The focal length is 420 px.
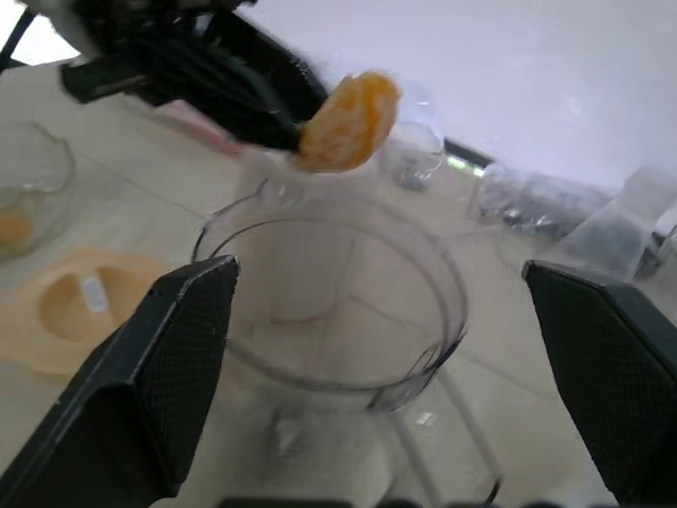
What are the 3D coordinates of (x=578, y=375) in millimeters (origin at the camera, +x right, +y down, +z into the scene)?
(46, 23, 80)

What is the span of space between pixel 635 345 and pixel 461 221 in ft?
1.809

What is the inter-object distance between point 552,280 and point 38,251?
0.455 m

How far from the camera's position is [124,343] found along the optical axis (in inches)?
2.41

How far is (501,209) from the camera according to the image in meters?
0.602

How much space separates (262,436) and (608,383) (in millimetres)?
279

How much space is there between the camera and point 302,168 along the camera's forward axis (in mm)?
165

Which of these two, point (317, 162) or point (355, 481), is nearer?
point (317, 162)

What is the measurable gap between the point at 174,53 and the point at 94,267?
11.19 inches

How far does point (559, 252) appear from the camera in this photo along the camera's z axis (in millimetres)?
531

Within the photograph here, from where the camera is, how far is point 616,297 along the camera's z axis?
72 mm

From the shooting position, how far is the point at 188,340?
0.236 ft

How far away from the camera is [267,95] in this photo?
151 mm

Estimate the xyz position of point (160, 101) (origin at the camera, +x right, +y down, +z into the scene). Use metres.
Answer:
(-0.074, -0.064, 0.175)

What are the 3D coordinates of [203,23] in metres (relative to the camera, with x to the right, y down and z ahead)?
(-0.054, -0.093, 0.169)

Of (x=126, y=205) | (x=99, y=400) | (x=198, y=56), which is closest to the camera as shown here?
(x=99, y=400)

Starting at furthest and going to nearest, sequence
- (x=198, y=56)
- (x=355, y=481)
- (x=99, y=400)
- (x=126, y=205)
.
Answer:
(x=126, y=205), (x=355, y=481), (x=198, y=56), (x=99, y=400)

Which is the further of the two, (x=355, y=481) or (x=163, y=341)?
(x=355, y=481)

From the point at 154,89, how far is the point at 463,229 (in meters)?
0.483

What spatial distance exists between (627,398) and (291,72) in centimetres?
16.0

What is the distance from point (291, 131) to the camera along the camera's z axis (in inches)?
6.06

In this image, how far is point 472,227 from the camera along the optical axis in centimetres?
59.1

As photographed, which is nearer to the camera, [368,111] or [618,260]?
[368,111]
